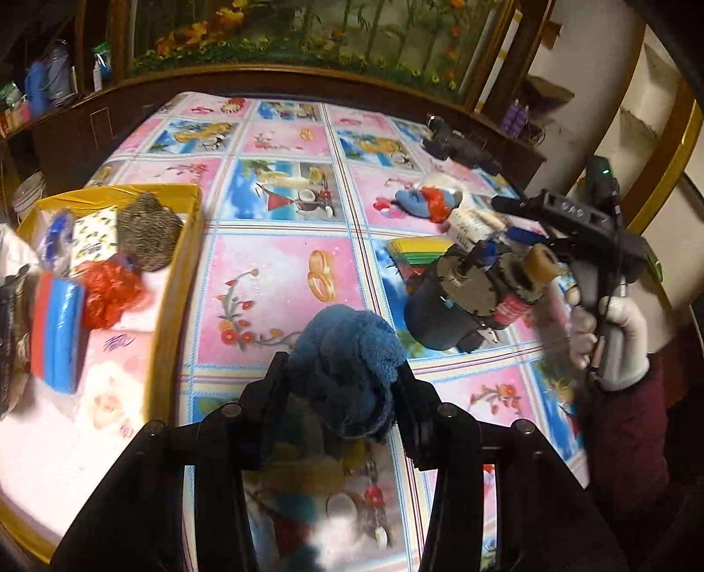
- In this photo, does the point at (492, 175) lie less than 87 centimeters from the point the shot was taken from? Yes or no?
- Yes
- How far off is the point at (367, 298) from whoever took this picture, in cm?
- I'd say 22.3 centimeters.
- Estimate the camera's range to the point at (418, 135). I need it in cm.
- That's 51.2 centimeters.
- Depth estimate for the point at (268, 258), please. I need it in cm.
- Close to 22.6 centimeters.
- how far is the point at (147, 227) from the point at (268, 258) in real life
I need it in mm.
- I'd say 106 millimeters.
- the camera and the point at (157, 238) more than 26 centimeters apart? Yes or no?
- No
